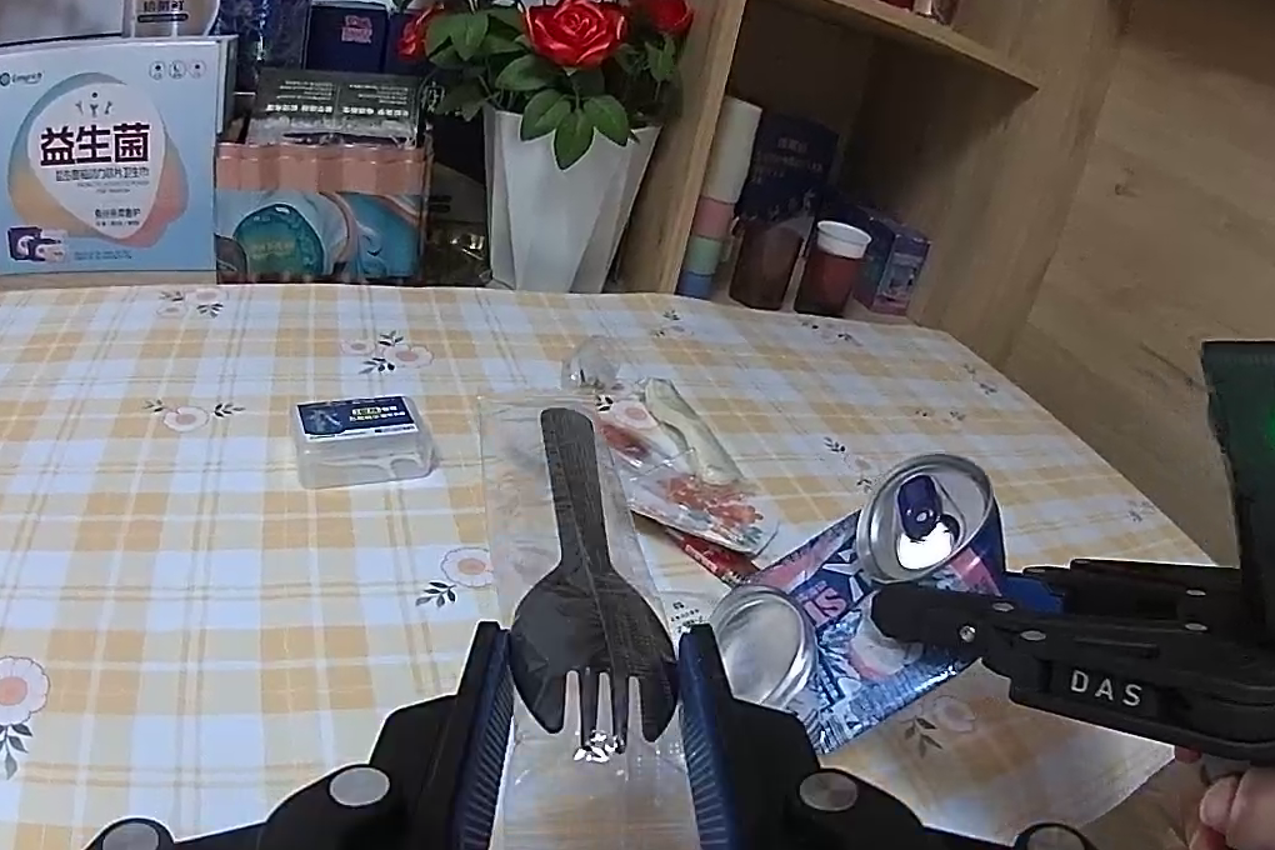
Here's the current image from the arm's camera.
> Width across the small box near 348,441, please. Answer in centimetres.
5.1
